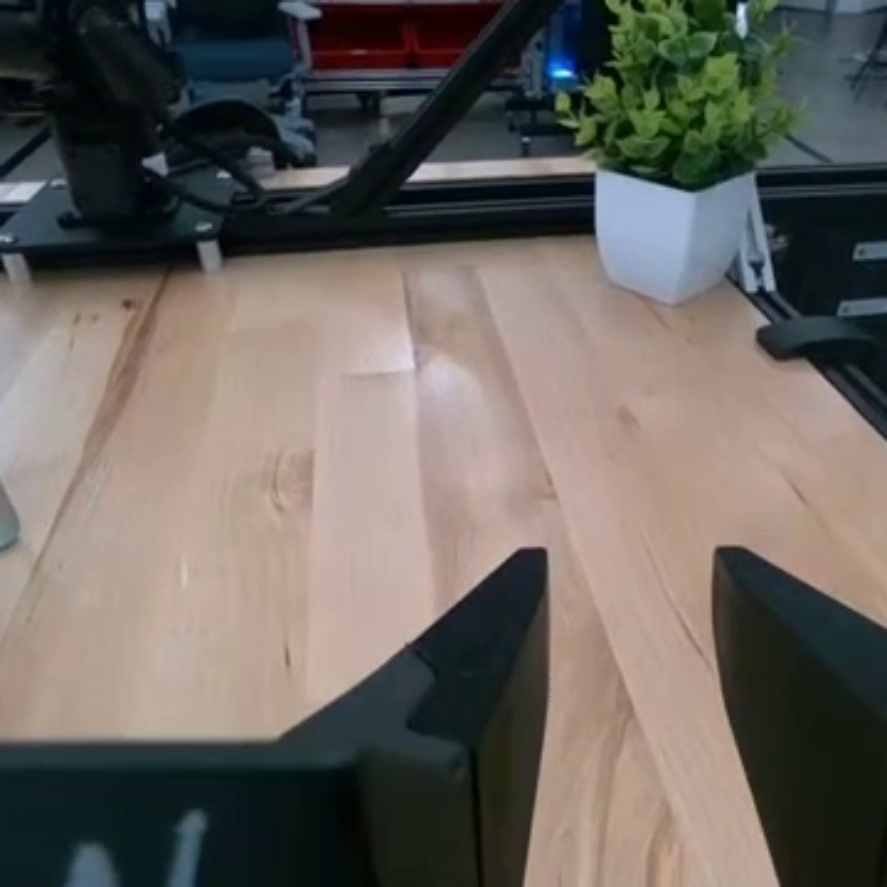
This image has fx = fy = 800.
- fingertips to the white pot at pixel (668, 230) (m; positive means left and up and forward): -0.045, 0.021, 0.342
- the potted plant left/right from fingers (m; use signs: + is left): -0.046
- the potted plant vertical alignment error from the gripper axis, hand camera (m; use signs: + is up): 0.075
- fingertip plane to the potted plant (m): 0.322
